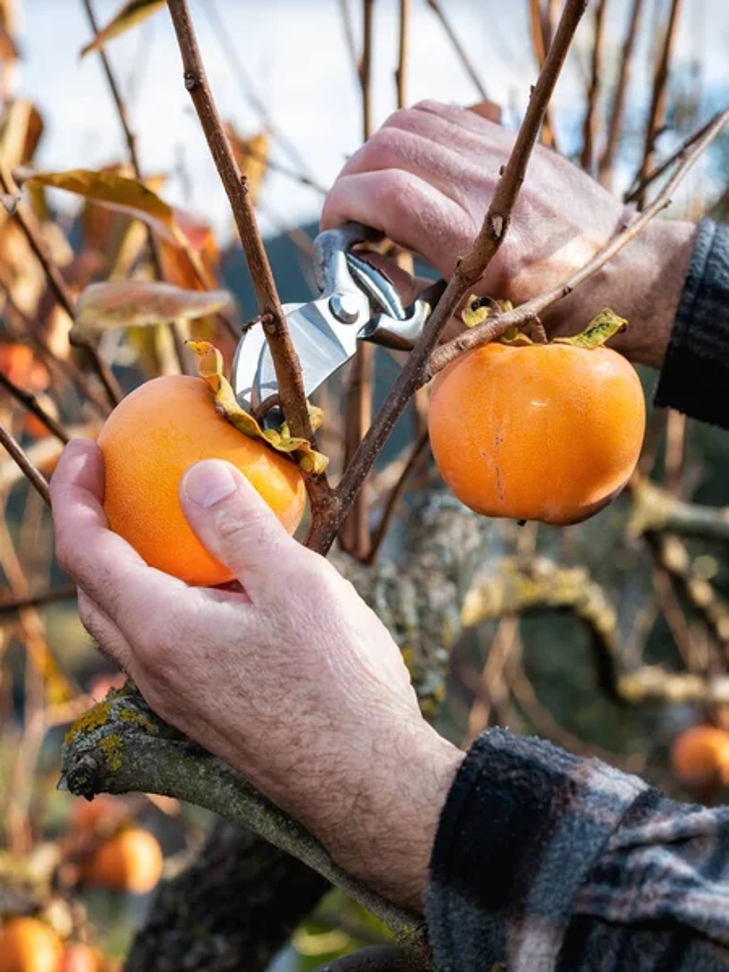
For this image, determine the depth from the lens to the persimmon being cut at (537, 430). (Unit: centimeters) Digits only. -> 60
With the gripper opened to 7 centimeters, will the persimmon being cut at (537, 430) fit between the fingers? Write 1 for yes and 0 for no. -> 0
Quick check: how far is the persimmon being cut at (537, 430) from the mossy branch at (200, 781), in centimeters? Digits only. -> 18
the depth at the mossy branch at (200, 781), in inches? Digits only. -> 22
